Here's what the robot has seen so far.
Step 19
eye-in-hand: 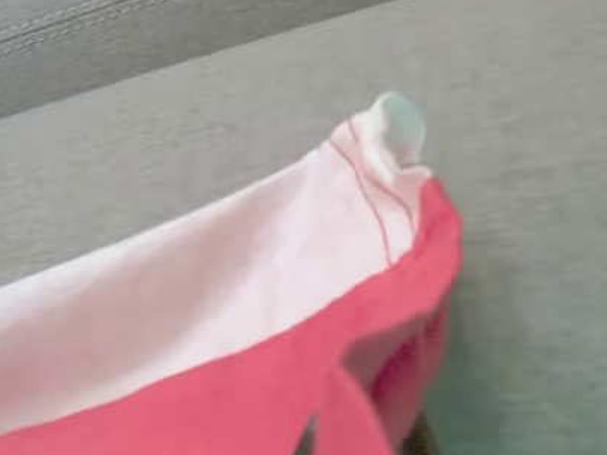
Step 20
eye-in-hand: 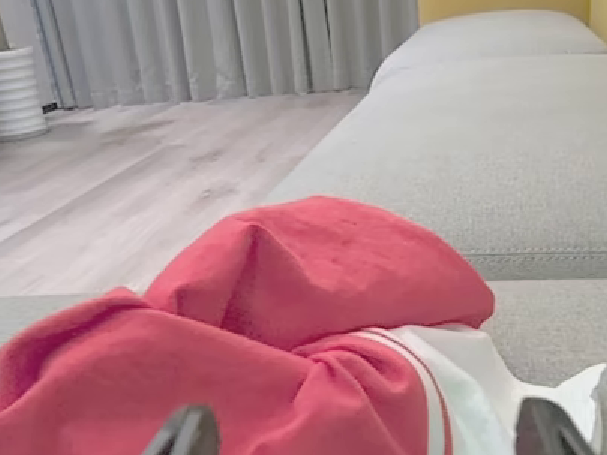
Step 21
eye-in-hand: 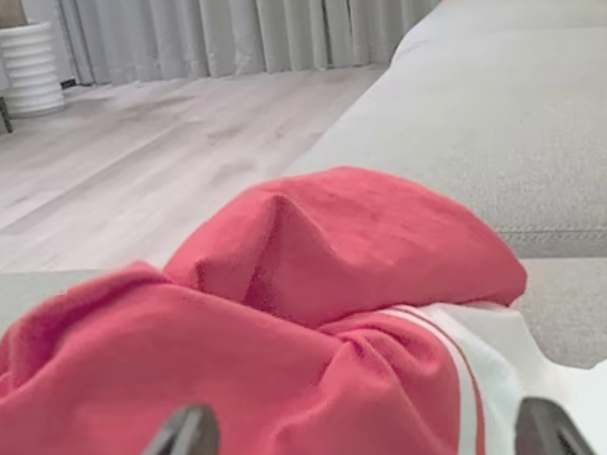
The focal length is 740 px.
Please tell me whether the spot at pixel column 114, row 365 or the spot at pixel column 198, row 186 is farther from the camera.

the spot at pixel column 198, row 186

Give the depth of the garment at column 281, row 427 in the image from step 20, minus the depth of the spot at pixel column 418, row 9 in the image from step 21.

-343.3 cm

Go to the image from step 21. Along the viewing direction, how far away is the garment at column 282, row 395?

19.5 cm

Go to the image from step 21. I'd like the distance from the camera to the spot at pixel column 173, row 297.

19.6 cm

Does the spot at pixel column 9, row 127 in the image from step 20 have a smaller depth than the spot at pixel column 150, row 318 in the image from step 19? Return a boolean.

false

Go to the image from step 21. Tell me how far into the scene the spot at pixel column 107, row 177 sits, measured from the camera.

231.3 cm

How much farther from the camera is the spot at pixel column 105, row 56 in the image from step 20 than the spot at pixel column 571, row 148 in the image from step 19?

388.4 cm

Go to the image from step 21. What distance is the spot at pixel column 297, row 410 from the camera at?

19.3 cm

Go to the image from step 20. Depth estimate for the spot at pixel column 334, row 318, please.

24.3 cm

